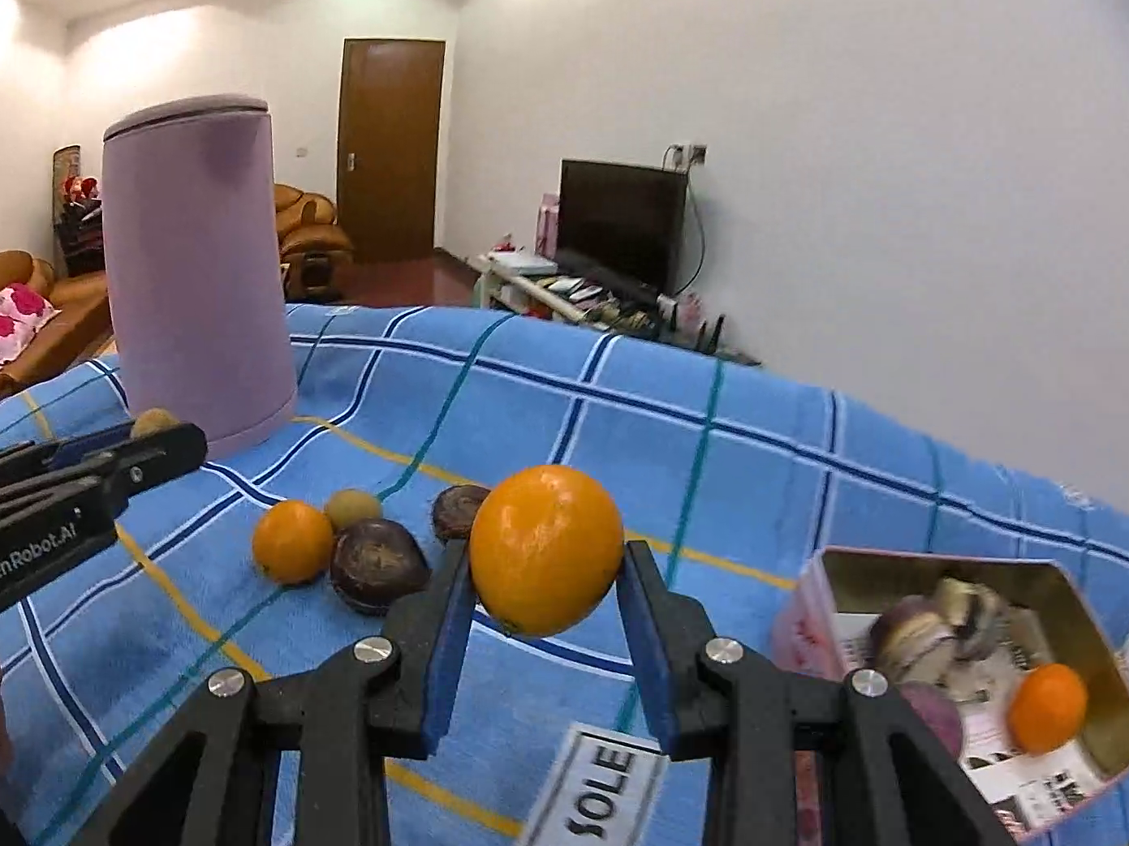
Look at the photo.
### Counting pixel columns from the left edge, does the orange fruit at <548, 532> sit in a lower-numbered column than the pink cylinder at <192, 257>?
no

### Which direction, right or left in the image, do you nudge the dark monitor at <620, 213> to move it nearer the pink cylinder at <192, 257>?
left

### Suppose a cable pulls the dark monitor at <620, 213> and the pink cylinder at <192, 257> toward the lens at the same speed. Does the pink cylinder at <192, 257> arrive first?
yes

### To stretch a string straight from the camera to one object, which needs the longer string, the pink cylinder at <192, 257> or the orange fruit at <548, 532>?
the pink cylinder

